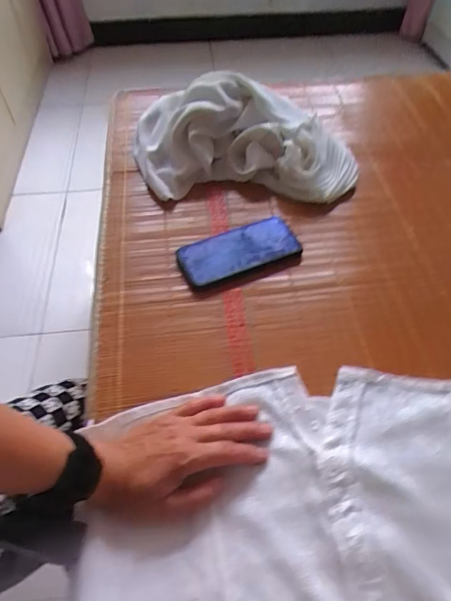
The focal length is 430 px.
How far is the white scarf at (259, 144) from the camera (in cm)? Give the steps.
Opposite edges: (132, 151), (352, 153)
Actual size ≈ 34.4 cm
Size in the image = √((352 - 132)² + (153 - 151)²) = 220 px
Depth = focal length × actual size / size in the image = 430 × 34.4 / 220 = 67.2 cm
